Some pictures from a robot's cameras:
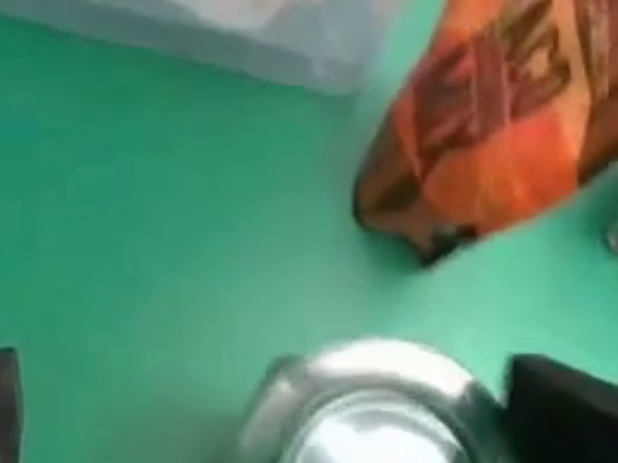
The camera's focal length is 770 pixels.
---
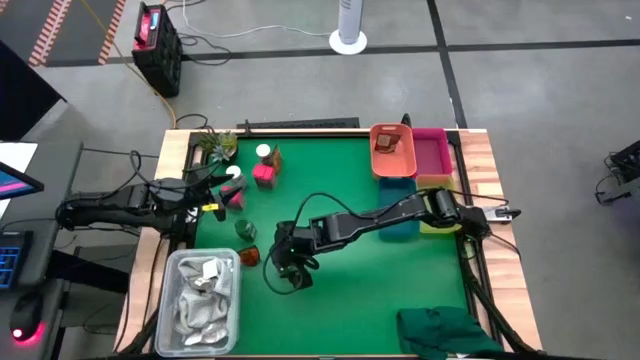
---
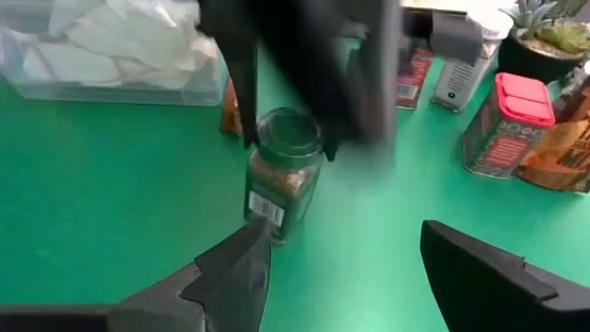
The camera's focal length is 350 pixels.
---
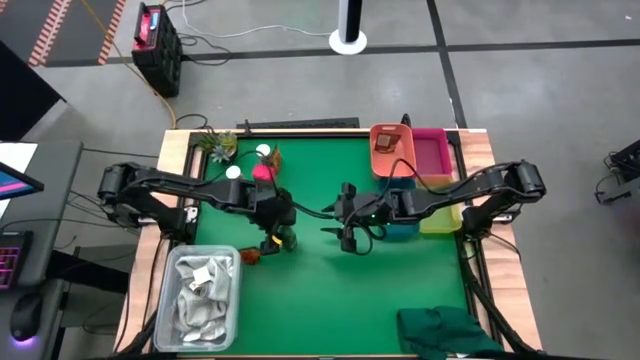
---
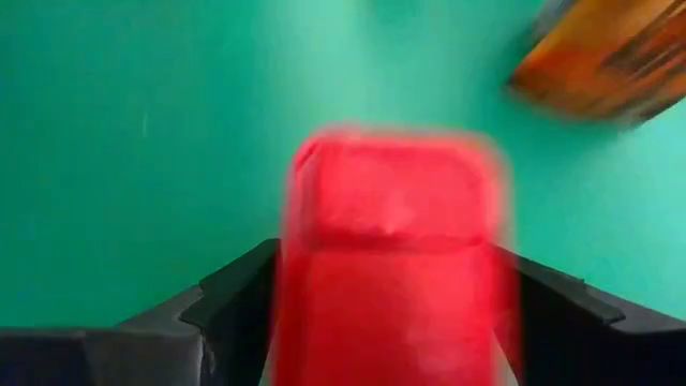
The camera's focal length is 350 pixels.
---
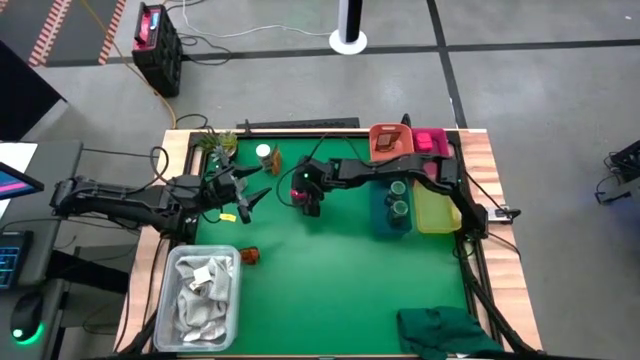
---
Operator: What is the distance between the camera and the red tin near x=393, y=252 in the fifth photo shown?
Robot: 0.076 m
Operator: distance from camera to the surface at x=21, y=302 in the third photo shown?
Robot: 0.257 m
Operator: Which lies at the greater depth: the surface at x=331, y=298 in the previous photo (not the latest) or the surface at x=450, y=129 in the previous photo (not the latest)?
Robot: the surface at x=450, y=129 in the previous photo (not the latest)
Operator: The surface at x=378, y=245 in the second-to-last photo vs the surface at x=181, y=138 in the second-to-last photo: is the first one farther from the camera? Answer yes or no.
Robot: no
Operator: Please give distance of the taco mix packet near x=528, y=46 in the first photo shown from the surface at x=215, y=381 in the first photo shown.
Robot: 0.119 m
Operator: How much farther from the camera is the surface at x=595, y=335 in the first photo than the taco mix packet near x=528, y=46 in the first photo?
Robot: 0.069 m
